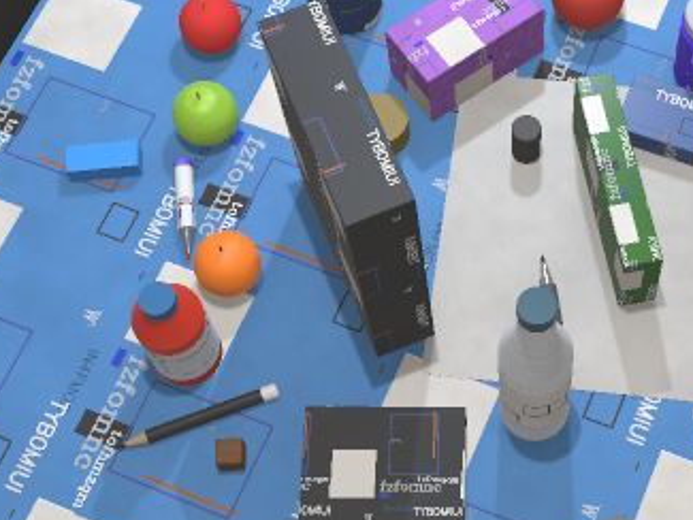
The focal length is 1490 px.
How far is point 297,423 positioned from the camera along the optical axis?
1.31 m

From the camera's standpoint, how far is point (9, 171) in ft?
4.74

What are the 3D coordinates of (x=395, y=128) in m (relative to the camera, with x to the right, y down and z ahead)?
(0.046, -0.121, 1.387)

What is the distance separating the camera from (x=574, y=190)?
137.3 centimetres

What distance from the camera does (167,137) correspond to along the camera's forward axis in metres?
1.44

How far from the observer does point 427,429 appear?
1.27 meters

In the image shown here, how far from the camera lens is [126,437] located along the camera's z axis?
51.98 inches

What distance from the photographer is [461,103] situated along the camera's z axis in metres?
1.42

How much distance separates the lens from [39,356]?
1362mm

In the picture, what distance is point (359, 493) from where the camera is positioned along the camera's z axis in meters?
1.25
